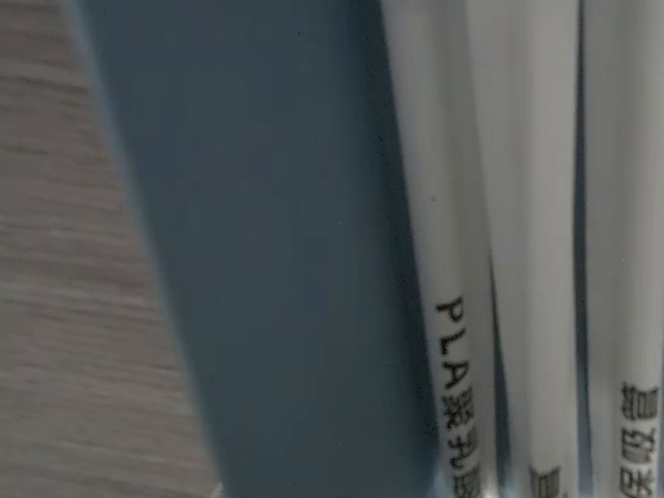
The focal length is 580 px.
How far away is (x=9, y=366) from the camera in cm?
13.5

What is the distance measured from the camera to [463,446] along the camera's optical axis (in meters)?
0.093

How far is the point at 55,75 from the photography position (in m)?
0.107

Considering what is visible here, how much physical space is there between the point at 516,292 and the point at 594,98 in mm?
28

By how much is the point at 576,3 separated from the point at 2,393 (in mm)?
127

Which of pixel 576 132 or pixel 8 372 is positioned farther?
pixel 8 372

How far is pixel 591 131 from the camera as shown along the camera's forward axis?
70mm

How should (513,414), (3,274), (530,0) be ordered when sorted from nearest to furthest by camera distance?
1. (530,0)
2. (513,414)
3. (3,274)

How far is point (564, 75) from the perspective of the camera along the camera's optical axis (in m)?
0.068

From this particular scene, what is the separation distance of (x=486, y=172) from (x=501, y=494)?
0.176ft

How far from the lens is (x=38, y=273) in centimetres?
12.4

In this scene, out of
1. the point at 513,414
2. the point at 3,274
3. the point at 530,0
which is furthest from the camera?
the point at 3,274

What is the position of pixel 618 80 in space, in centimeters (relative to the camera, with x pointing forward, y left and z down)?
(6.6, -3.6, -2.0)

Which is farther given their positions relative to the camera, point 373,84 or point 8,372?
point 8,372

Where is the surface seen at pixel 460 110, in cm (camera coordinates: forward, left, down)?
(7.7, -1.7, -1.8)

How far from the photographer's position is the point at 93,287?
121 millimetres

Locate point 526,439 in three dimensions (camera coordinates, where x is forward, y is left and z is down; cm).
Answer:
(8.7, -3.0, 2.8)

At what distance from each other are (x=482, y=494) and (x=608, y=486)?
0.070ft

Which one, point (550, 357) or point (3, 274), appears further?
point (3, 274)

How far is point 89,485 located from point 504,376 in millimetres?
94

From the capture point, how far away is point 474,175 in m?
0.079

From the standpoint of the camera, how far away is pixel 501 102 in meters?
0.073

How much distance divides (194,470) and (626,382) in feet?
0.291
